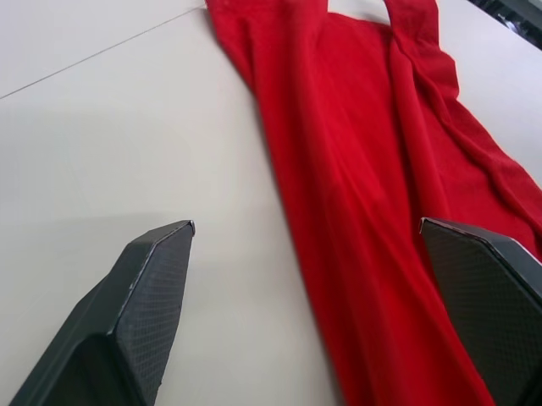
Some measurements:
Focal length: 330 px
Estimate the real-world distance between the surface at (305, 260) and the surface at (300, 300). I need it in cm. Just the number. 1.8
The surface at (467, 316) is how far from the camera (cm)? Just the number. 7.5
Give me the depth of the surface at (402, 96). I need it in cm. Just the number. 23.2
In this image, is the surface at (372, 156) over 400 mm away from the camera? no
